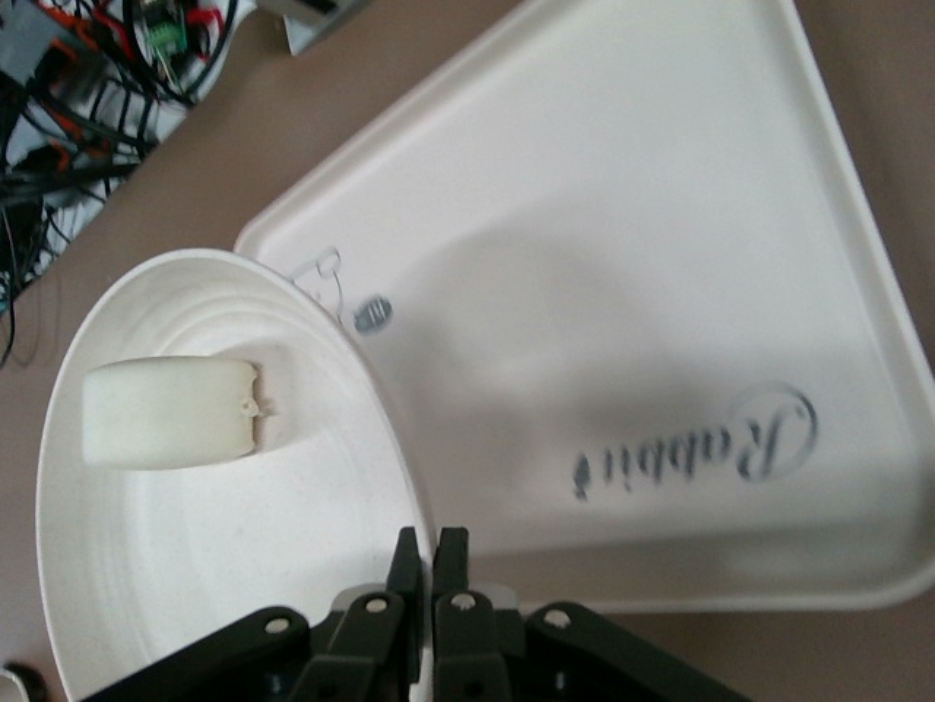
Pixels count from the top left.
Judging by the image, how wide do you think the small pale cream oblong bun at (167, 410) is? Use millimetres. ~37 millimetres
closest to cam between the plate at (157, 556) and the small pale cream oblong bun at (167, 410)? The small pale cream oblong bun
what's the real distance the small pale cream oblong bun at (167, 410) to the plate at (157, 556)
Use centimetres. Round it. ~9 centimetres
